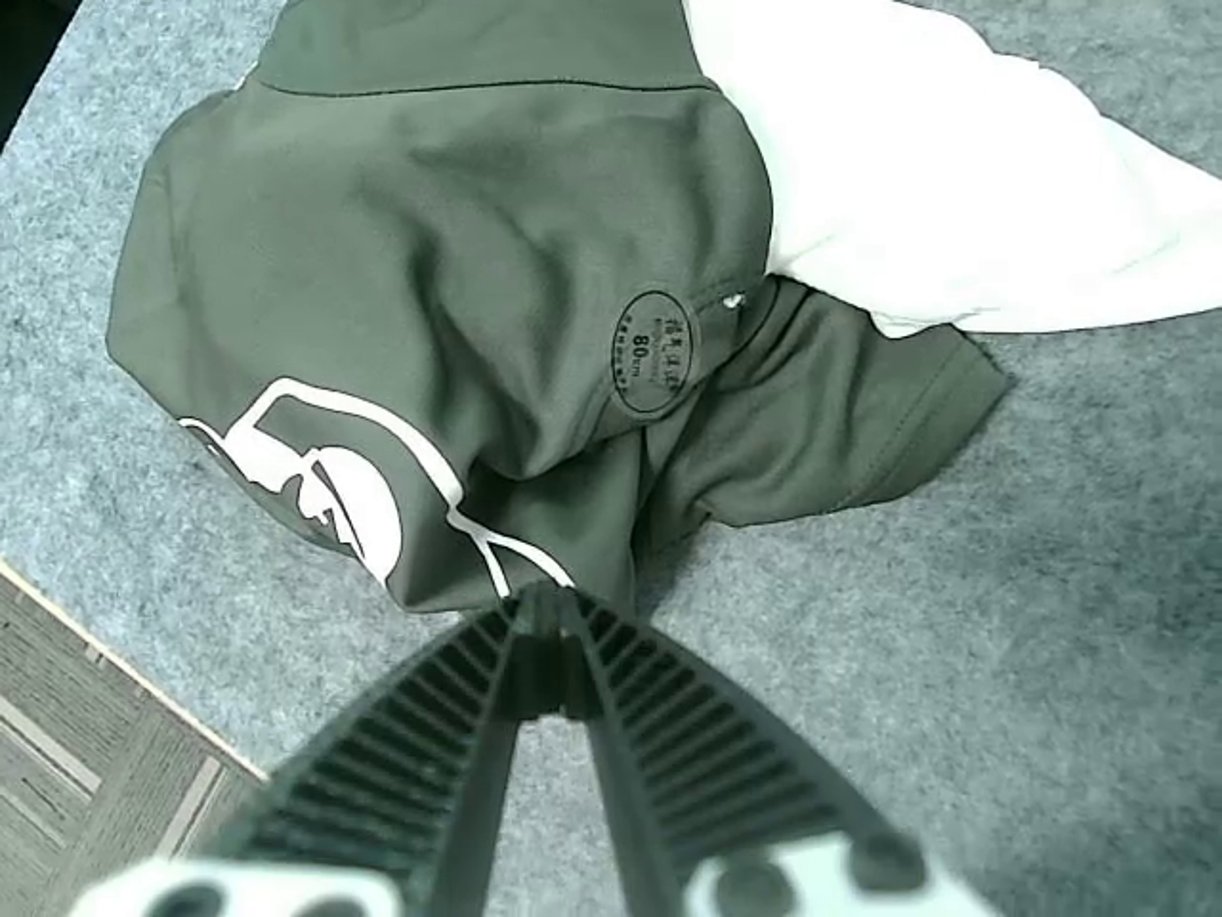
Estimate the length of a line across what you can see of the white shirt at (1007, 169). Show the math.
Actual size ≈ 12.5 cm
Endpoints: (768, 169), (1200, 169)
Size in the image = 1200 - 768 = 432 px
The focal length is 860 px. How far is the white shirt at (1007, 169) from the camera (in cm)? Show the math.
Depth = focal length × actual size / size in the image = 860 × 12.5 / 432 = 24.9 cm
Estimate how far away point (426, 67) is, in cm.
23.2
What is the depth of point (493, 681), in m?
0.107
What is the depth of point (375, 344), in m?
0.216
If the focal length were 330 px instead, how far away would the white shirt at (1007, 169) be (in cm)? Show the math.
Depth = focal length × actual size / size in the image = 330 × 12.5 / 432 = 9.5 cm
